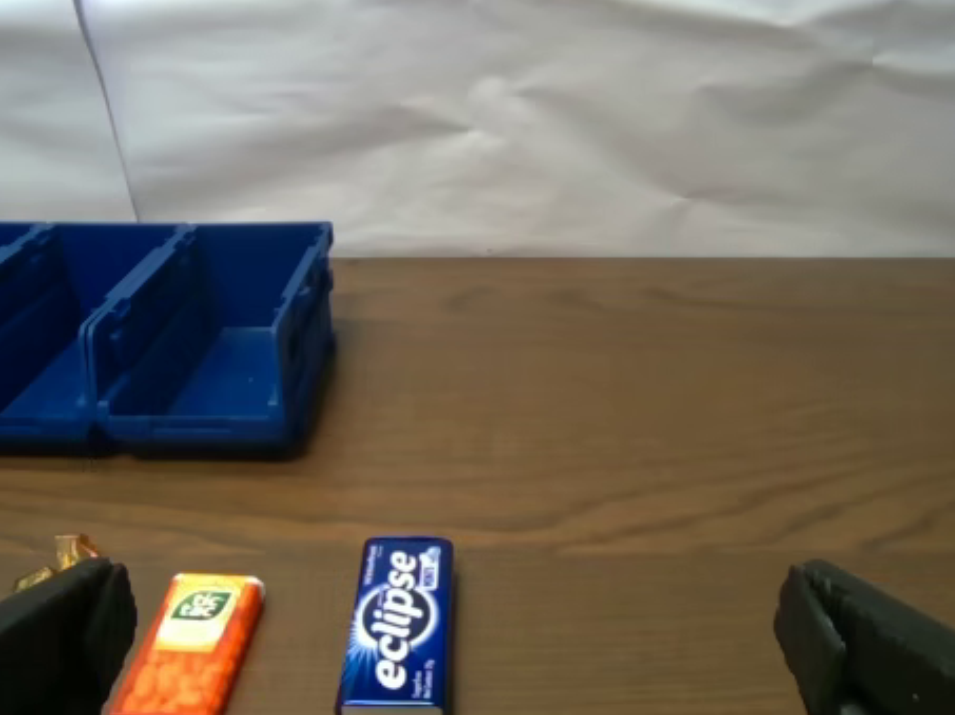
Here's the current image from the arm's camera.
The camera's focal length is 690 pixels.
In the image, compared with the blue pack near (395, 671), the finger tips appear higher.
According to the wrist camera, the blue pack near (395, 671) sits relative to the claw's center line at 6 inches down.
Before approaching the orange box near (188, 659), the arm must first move 4 inches to the left and 6 inches down.
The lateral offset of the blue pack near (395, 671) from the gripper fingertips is 1 inch to the left.
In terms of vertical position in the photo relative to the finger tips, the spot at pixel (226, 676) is further down.
